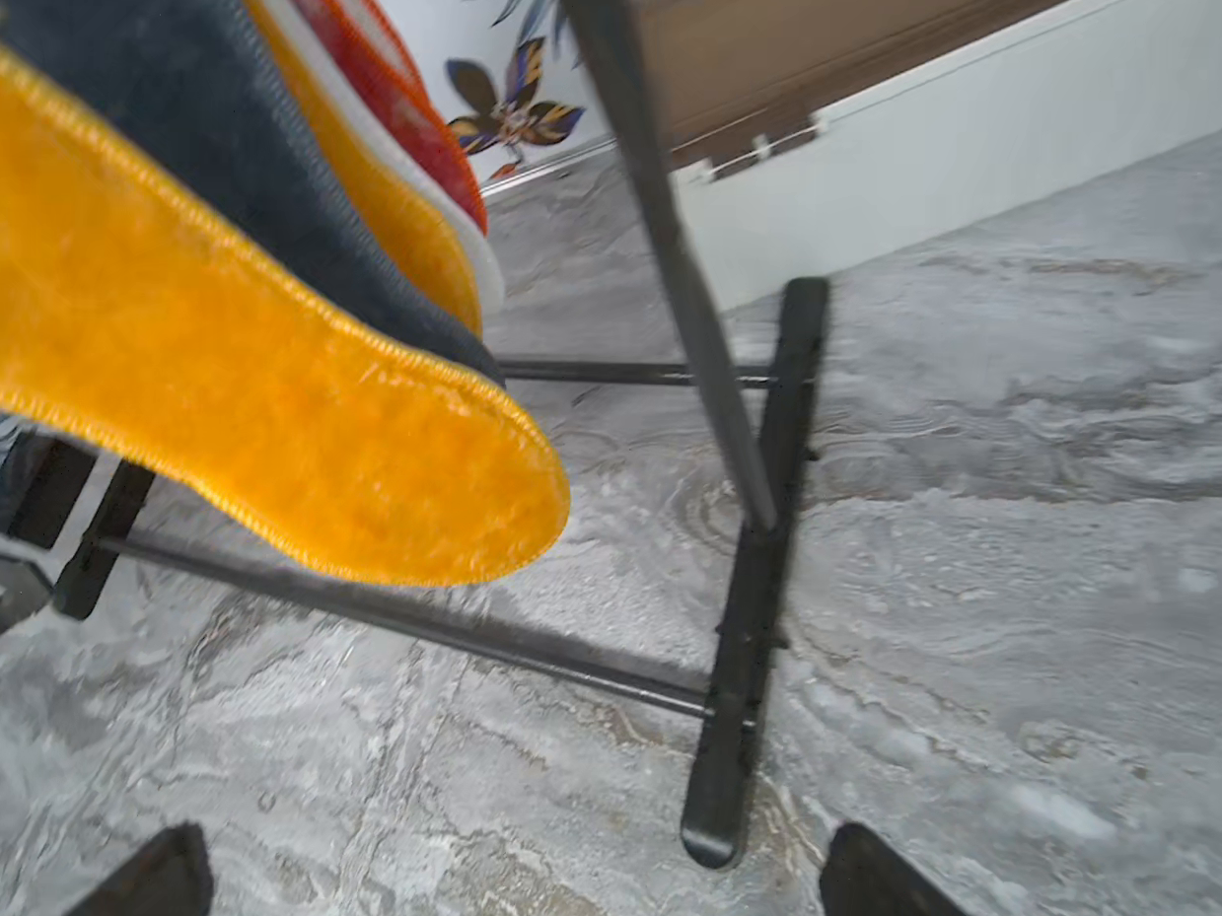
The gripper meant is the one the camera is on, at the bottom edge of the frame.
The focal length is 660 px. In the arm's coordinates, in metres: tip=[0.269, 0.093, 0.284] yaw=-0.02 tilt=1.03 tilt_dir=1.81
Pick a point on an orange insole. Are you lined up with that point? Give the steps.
Orange insole: at (112, 302)
Going straight down, the gripper lands at: (745, 889)
Error right in the image ≈ -0.068 m
Error up in the image ≈ 0.088 m
Image right, in the arm's axes = (cos(yaw), sin(yaw)) = (cos(-0.02), sin(-0.02)) = (1.000, -0.020)
Image up, in the arm's axes = (-sin(yaw), cos(yaw)) = (0.020, 1.000)
Move = error right * image right + error up * image up = -0.068 * (1.000, -0.020) + 0.088 * (0.020, 1.000) = (-0.066, 0.089) m
Target = tip + move = (0.269, 0.093) + (-0.066, 0.089) = (0.203, 0.182) m
Length of the move = sqrt((-0.066)^2 + 0.089^2) = 0.111 m
Lined up (within 0.02 m)? 0.111 >= 0.02, so no
